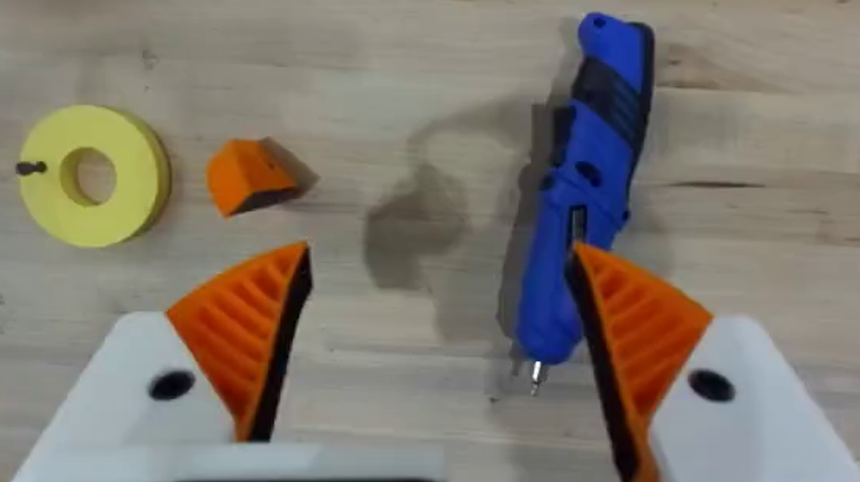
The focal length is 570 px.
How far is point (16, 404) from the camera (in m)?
0.392
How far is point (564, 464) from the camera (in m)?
0.387
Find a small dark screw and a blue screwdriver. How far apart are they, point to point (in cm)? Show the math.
Small dark screw: pixel (27, 168), depth ≈ 34.6 cm
Blue screwdriver: pixel (600, 125), depth ≈ 32.1 cm
Difference across the image ≈ 34.0 cm
Depth difference = 34.6 − 32.1 = 2.5 cm
Straight-line distance = √(difference across the image² + depth difference²) = √(34.0² + 2.5²) = 34.1 cm
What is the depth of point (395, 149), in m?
0.364
